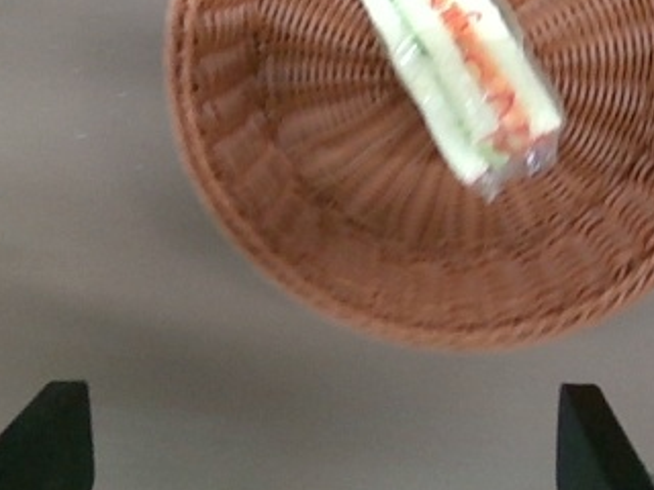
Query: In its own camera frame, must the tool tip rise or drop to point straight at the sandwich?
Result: up
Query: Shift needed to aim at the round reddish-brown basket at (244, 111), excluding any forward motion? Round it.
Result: left: 6 centimeters; up: 2 centimeters
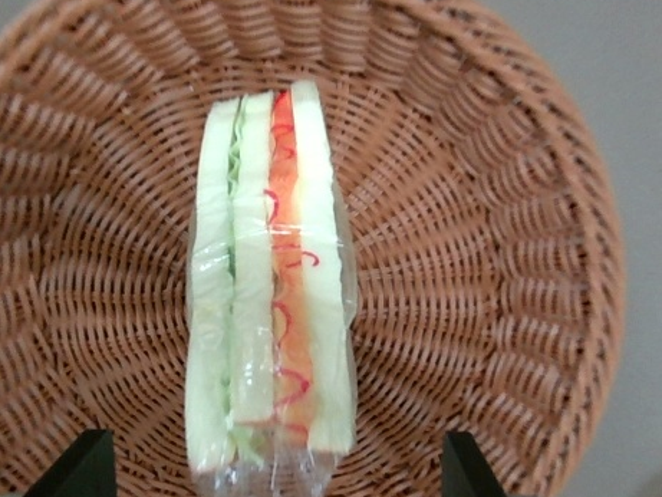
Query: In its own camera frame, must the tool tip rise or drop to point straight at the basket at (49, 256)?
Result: up
